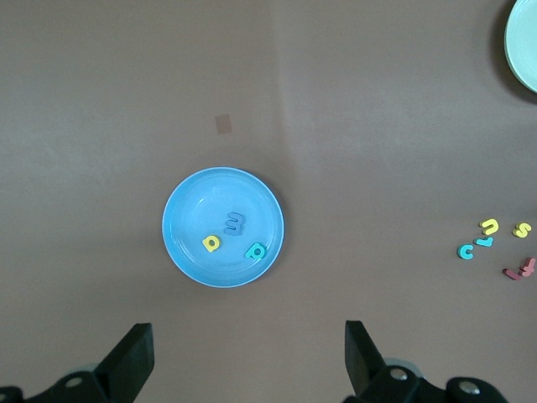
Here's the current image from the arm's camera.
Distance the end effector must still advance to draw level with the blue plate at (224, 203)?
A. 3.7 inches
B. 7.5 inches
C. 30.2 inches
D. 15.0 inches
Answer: D
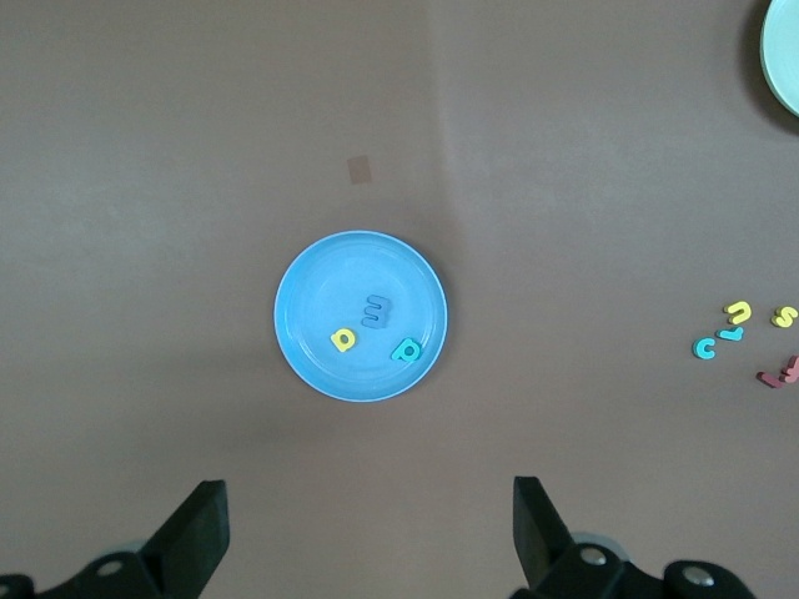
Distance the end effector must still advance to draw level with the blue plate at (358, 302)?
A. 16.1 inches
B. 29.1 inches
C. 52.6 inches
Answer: A
